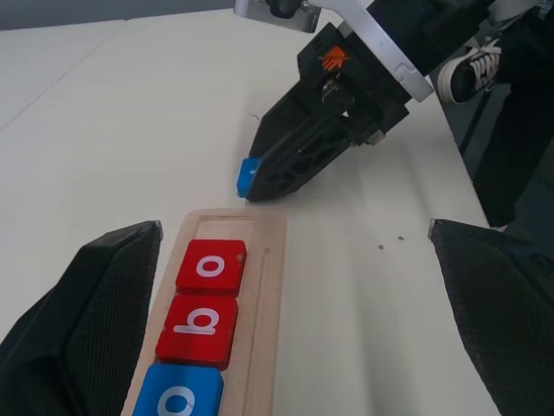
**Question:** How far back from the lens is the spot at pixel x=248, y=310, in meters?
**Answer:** 0.16 m.

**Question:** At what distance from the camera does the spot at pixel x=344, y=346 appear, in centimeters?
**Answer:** 19 cm.

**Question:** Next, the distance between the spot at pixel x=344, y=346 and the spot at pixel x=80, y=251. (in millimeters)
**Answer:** 141 mm.

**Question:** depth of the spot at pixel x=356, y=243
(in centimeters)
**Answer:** 23 cm.

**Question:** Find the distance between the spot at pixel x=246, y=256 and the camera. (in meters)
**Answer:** 0.18 m.

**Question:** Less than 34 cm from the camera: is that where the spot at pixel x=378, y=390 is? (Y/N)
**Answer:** Y.

